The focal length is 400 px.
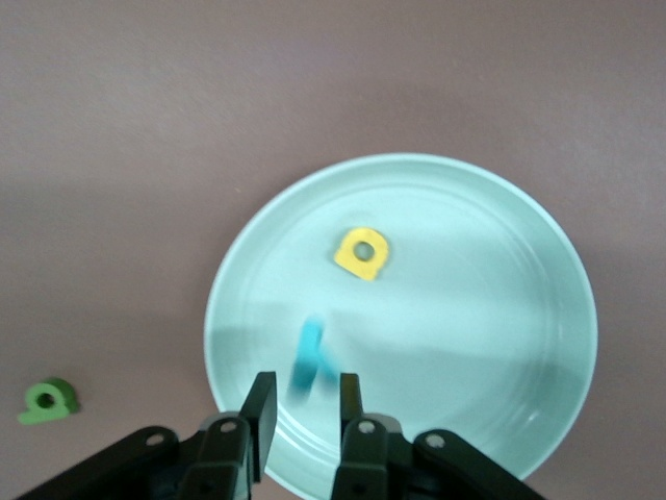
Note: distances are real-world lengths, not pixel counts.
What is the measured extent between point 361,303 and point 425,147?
0.090 m

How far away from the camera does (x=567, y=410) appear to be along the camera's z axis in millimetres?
209

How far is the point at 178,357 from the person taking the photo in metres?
0.238

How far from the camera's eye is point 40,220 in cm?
22.6

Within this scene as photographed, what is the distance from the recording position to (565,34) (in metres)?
0.198

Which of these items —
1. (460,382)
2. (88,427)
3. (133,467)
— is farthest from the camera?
(88,427)

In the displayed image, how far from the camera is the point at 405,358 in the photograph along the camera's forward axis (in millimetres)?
226

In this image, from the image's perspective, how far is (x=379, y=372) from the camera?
0.228 metres

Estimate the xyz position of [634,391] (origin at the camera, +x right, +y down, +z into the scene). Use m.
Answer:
(0.172, 0.080, 0.230)

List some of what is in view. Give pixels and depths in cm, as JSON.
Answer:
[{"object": "green plate", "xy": [489, 333], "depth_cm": 22.0}]

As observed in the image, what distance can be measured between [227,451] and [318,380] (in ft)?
0.424

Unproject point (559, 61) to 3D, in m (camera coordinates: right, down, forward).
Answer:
(0.112, -0.095, 0.200)

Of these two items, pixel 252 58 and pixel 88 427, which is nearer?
pixel 252 58

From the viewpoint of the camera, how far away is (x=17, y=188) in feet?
0.732

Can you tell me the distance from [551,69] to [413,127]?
7.4 centimetres

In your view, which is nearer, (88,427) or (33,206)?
(33,206)

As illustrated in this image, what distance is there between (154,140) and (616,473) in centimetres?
32.9

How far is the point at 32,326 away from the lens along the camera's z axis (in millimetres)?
238
